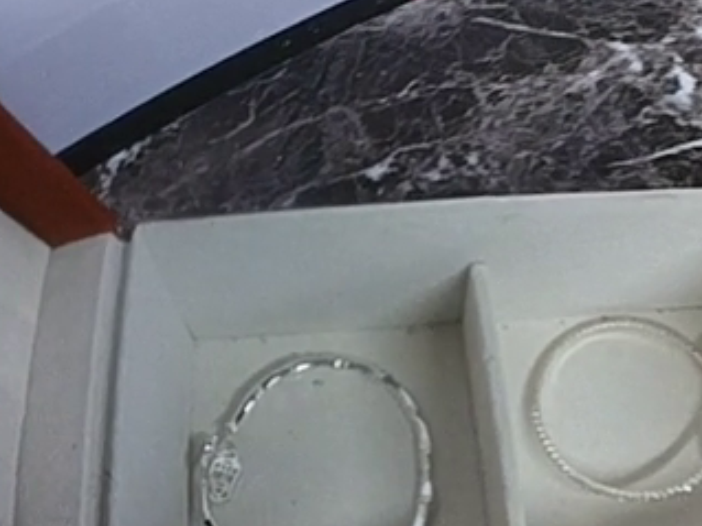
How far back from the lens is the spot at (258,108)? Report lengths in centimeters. 27.4cm
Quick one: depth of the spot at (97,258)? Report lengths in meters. 0.167m
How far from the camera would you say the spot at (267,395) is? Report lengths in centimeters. 20.6cm
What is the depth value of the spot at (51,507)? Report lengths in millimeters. 137mm
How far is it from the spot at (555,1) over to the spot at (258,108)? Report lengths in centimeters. 13.5cm
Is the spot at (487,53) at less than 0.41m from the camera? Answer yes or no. yes
